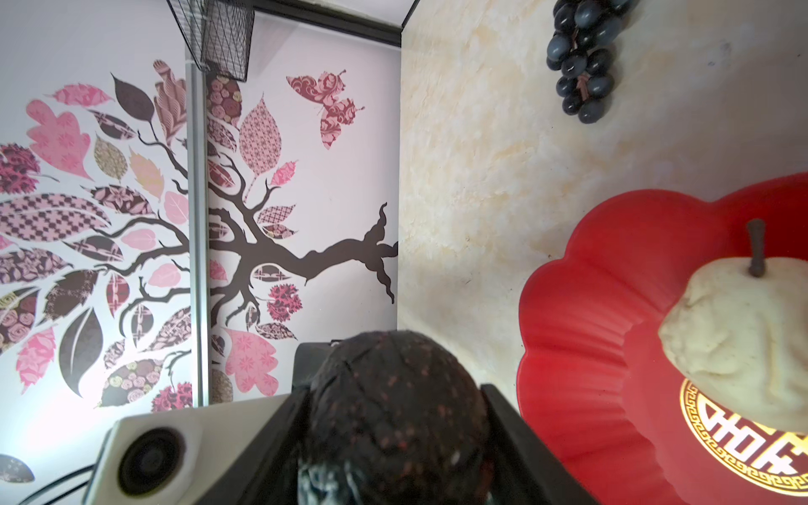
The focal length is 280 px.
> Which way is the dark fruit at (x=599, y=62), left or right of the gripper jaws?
Right, I think.
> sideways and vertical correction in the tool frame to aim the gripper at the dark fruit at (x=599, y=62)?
Go 163 millimeters to the right and 108 millimeters up.
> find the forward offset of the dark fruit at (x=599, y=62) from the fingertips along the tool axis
It's 202 millimeters.
